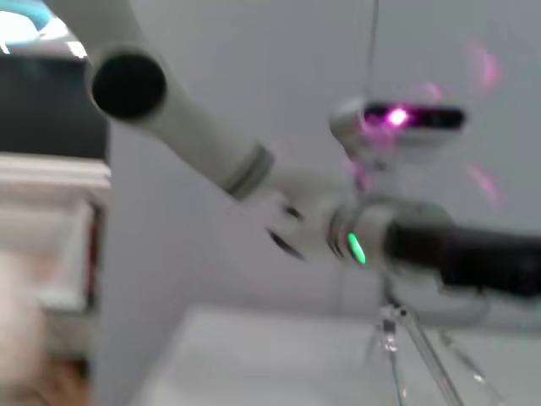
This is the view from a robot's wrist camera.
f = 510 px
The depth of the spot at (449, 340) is 781 millimeters.
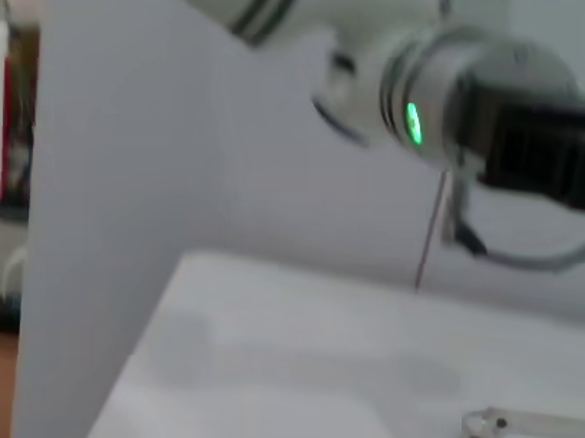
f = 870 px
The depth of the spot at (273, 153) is 784 millimeters.
